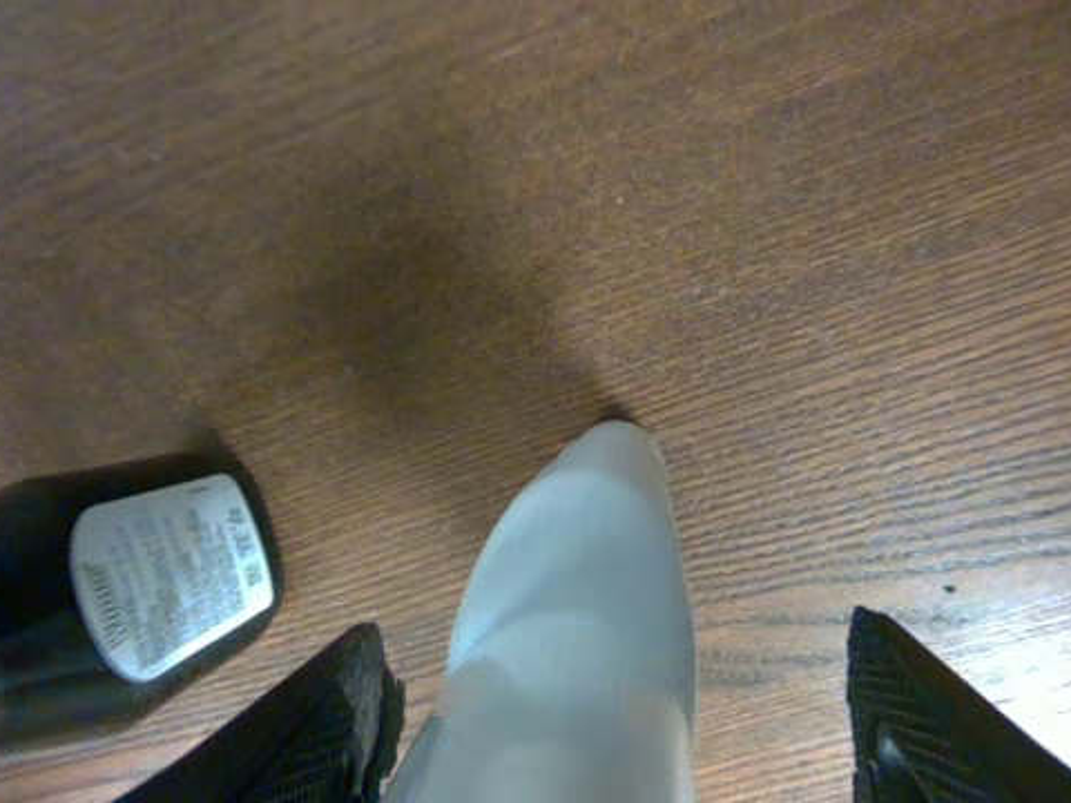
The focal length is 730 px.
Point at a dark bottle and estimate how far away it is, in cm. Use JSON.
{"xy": [94, 587], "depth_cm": 12.9}
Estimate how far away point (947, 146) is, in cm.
17.0
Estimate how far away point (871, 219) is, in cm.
17.3
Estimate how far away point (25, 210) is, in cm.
19.4
